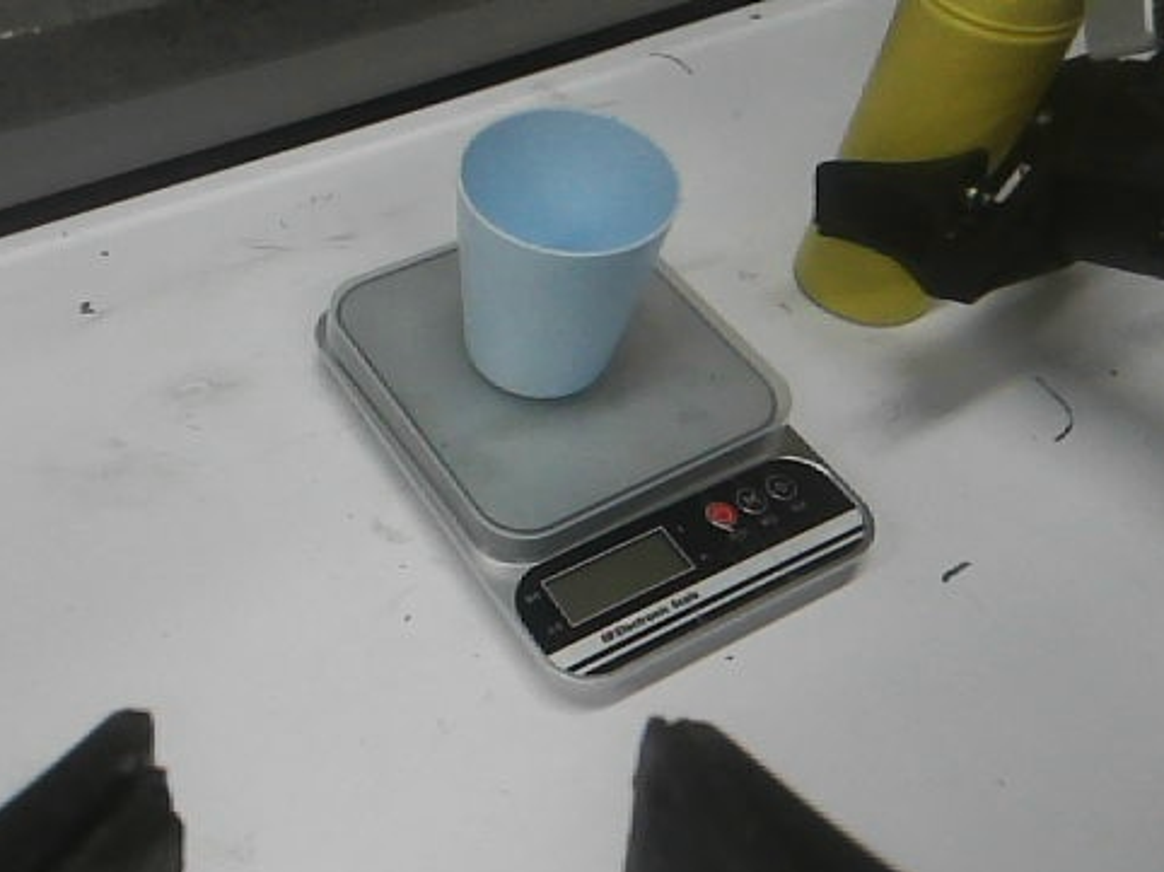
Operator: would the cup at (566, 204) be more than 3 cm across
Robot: yes
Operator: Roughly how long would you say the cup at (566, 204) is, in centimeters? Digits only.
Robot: 10.0
